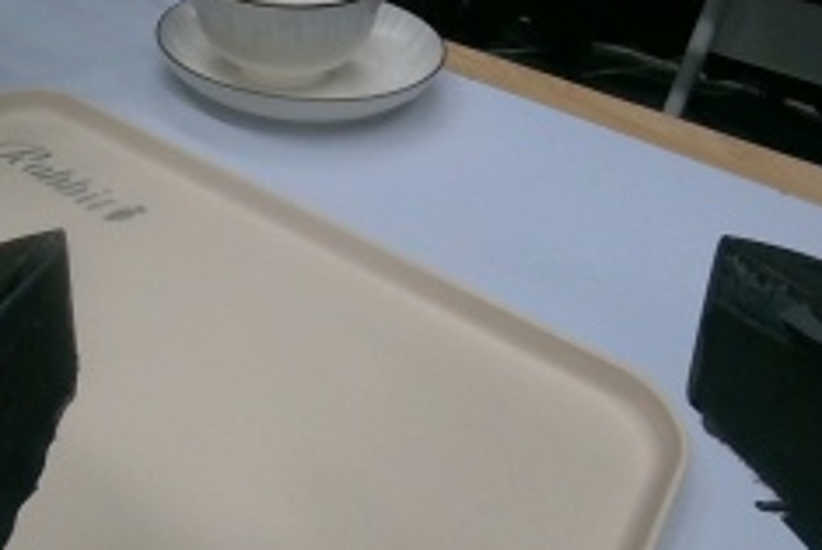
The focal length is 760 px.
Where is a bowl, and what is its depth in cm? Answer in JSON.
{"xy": [285, 22], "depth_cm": 41.0}
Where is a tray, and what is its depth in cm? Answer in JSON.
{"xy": [362, 474], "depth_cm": 25.3}
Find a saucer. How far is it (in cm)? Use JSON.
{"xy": [393, 68], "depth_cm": 47.6}
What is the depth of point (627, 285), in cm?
34.9
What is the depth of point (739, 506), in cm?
25.7
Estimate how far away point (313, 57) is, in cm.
43.1
